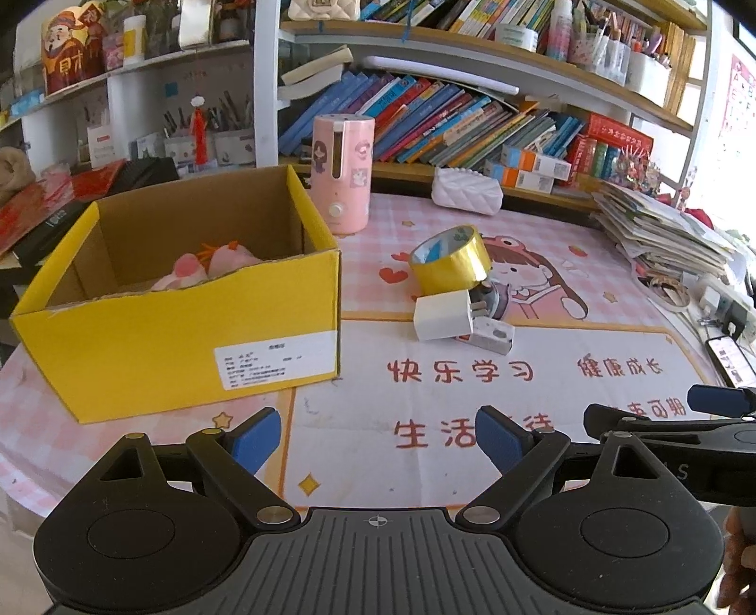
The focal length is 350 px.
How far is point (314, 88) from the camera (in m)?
0.54
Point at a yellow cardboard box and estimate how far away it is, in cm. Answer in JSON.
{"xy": [119, 349], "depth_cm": 18.8}
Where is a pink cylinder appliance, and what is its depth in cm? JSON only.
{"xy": [342, 139], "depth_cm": 39.4}
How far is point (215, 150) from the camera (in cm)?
71.2
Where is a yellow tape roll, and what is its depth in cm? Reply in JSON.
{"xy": [452, 261], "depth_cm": 33.1}
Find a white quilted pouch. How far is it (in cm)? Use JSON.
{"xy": [458, 188], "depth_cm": 56.3}
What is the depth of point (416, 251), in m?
0.39
